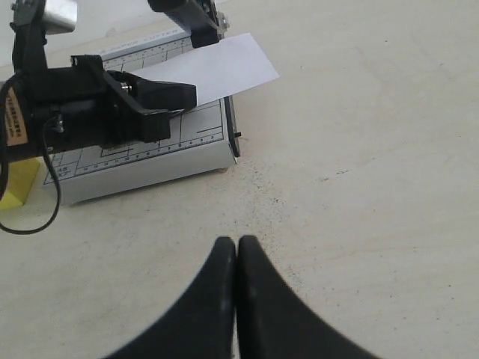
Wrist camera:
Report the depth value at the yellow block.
The depth at the yellow block is 39 cm.

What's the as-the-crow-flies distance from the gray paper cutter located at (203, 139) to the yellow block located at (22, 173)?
The vector from the gray paper cutter located at (203, 139) to the yellow block located at (22, 173) has a length of 21 cm.

